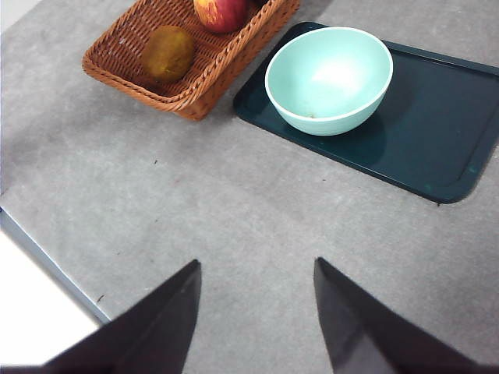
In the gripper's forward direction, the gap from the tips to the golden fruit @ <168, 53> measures 34 cm.
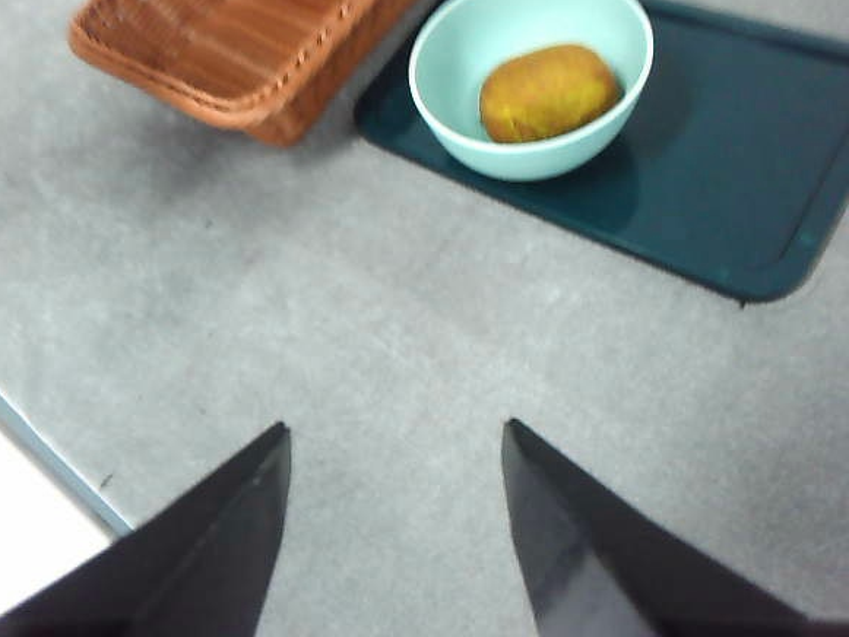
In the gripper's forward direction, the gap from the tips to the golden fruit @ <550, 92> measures 24 cm.
